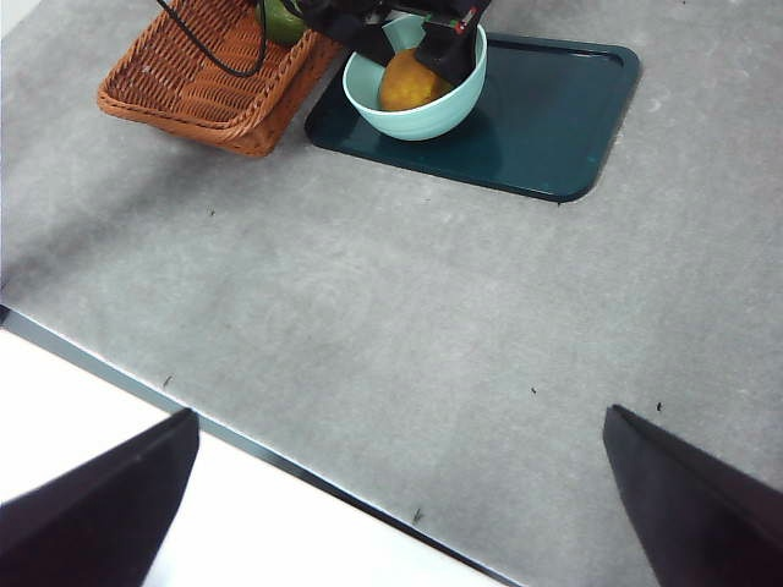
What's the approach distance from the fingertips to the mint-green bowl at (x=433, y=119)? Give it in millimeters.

About 336mm, forward only.

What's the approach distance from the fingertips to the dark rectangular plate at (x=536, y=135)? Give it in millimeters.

About 363mm, forward only.

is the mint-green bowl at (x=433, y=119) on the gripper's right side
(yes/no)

yes

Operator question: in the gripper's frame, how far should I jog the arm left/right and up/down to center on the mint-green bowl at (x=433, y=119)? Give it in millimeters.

The alignment correction needed for the mint-green bowl at (x=433, y=119) in the tool frame is 24mm to the right and 43mm up.

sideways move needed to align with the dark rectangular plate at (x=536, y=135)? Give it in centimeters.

For the dark rectangular plate at (x=536, y=135): 11.0cm to the right.

